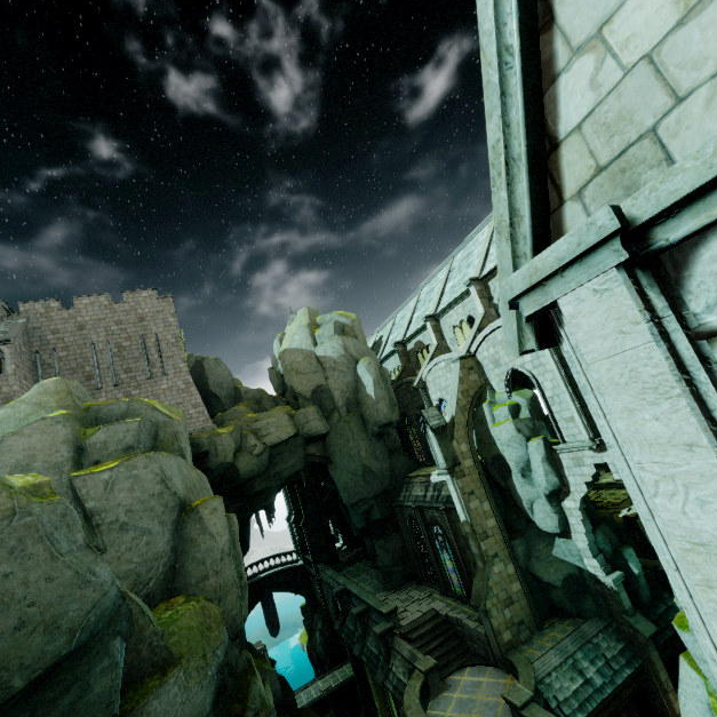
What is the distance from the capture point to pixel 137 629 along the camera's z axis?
10.3 metres

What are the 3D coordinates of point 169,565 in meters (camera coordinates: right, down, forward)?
(-7.30, 8.03, 14.07)

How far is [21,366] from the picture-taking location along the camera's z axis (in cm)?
2323

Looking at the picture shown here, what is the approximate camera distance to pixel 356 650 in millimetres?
24721

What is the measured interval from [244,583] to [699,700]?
15.8 metres

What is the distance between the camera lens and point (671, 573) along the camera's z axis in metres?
2.18

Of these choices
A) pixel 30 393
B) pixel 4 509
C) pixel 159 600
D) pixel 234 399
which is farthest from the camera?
pixel 234 399

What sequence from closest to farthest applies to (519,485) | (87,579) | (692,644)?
(87,579) → (692,644) → (519,485)

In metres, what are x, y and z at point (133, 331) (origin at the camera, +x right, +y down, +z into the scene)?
(-17.17, -2.07, 27.85)

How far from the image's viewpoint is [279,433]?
2682 centimetres

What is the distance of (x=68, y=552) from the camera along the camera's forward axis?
25.7 ft

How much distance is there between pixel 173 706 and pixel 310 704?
26582mm

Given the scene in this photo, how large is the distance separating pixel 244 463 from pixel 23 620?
1755 cm

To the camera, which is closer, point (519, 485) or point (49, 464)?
point (49, 464)

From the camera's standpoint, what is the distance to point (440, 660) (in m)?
19.4

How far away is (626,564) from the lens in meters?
18.4

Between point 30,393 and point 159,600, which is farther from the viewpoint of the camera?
point 30,393

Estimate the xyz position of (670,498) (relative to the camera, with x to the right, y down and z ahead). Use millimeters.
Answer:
(1567, 701, 1837)

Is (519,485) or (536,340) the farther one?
(519,485)

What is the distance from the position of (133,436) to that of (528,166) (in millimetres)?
17666

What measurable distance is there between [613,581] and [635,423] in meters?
21.4

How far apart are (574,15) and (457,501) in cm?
2051

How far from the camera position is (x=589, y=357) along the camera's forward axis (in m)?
2.07
